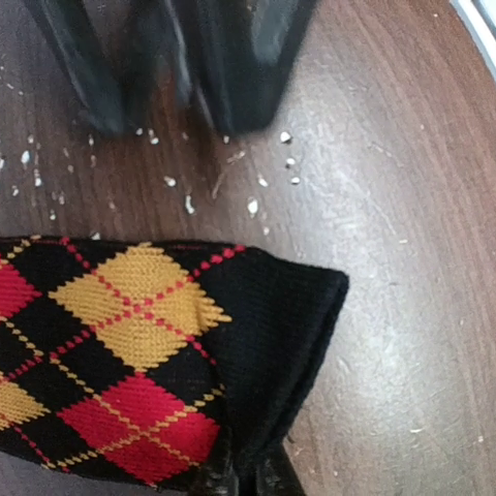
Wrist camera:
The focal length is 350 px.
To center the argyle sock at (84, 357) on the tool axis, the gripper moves five centimetres left and two centimetres up.
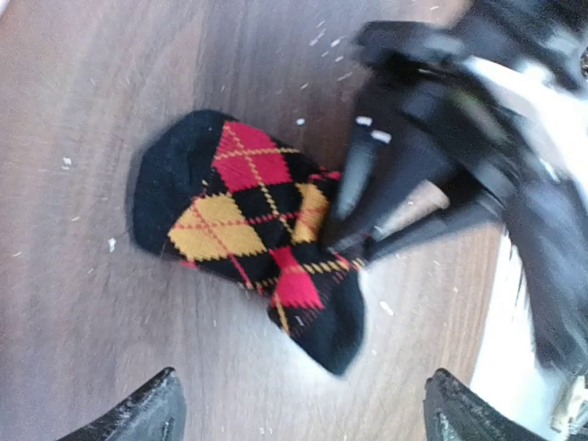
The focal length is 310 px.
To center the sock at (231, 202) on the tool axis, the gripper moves four centimetres left and four centimetres up.
